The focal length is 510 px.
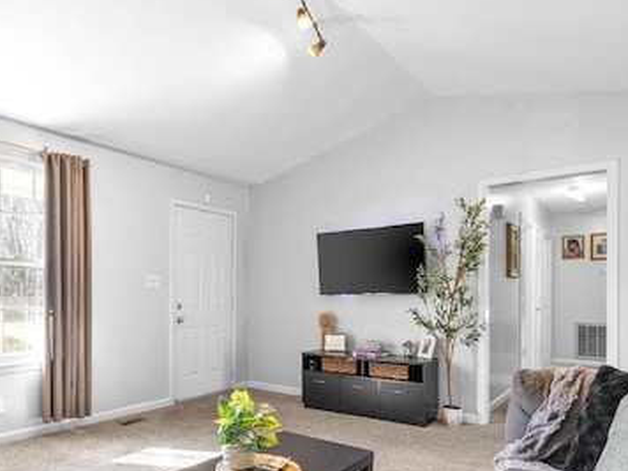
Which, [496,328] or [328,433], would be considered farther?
[496,328]

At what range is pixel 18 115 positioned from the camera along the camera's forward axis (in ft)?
11.8

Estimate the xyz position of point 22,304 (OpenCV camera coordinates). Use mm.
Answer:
(-2279, 529, 3652)

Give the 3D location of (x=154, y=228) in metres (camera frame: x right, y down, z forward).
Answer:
(-1.54, -0.06, 4.75)

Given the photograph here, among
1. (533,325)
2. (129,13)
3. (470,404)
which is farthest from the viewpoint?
(533,325)

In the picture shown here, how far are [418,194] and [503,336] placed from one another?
170 centimetres

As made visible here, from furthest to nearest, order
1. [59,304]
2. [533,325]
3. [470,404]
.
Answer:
[533,325] > [470,404] > [59,304]

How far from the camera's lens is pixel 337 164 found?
5.51 m

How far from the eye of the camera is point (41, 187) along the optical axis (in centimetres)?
389

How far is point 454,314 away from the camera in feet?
15.3

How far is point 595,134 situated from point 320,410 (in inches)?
126

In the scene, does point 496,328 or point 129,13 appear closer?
point 129,13

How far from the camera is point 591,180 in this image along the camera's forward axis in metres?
5.88

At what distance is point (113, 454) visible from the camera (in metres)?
3.21

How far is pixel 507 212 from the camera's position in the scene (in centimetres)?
559

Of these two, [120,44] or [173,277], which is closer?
[120,44]

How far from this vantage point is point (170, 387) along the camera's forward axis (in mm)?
4763

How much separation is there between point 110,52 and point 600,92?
3.60 m

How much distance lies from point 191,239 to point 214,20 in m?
2.47

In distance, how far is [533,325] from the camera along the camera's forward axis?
694cm

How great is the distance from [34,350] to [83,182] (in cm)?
141

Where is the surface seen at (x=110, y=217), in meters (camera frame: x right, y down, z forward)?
(-1.81, -0.16, 4.33)

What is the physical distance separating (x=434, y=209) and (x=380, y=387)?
1702mm
